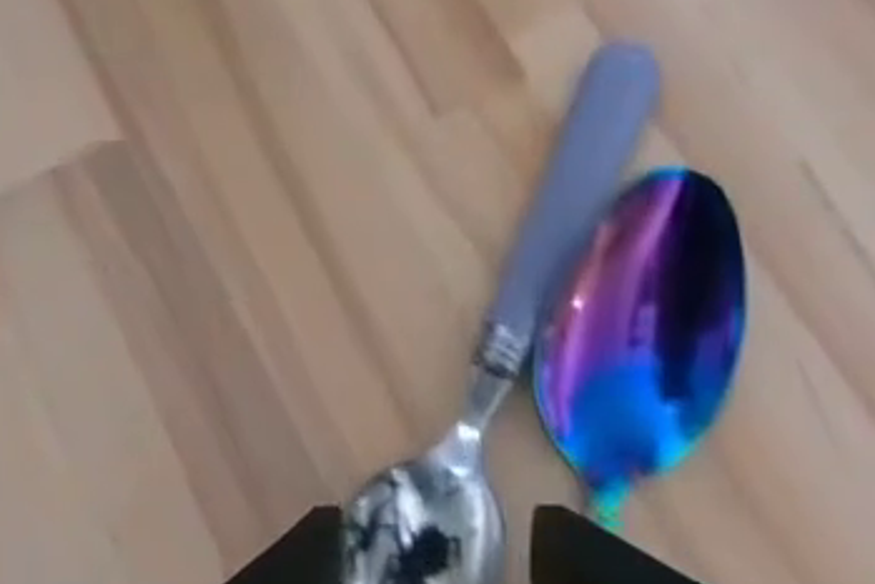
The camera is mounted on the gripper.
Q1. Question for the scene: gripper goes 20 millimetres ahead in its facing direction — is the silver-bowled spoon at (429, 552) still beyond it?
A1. yes

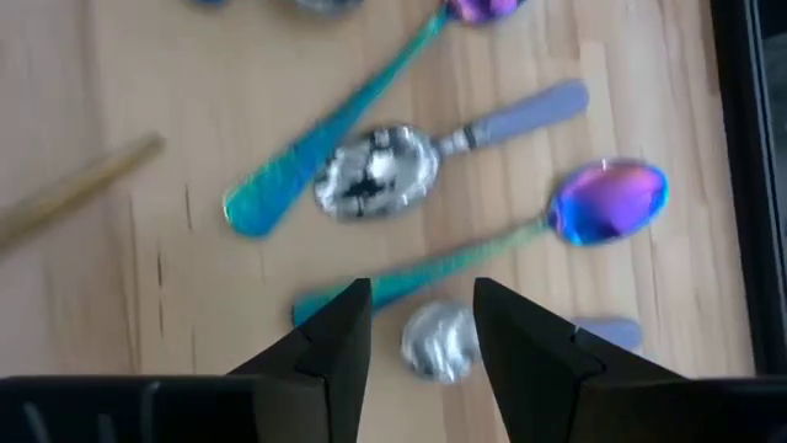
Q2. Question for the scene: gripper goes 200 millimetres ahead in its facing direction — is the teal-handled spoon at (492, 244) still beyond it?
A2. no

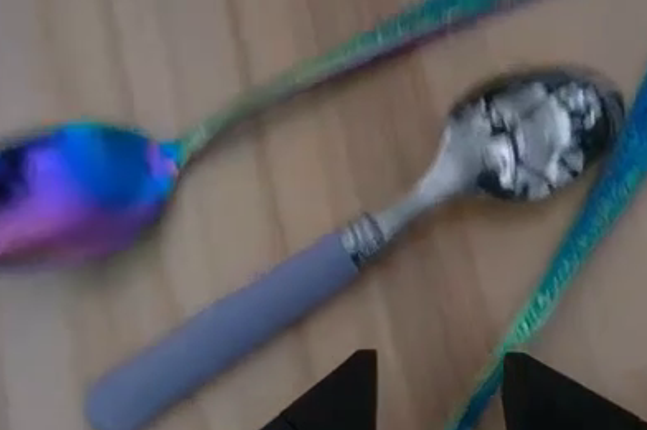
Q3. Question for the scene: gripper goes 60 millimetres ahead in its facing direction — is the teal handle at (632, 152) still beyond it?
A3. no

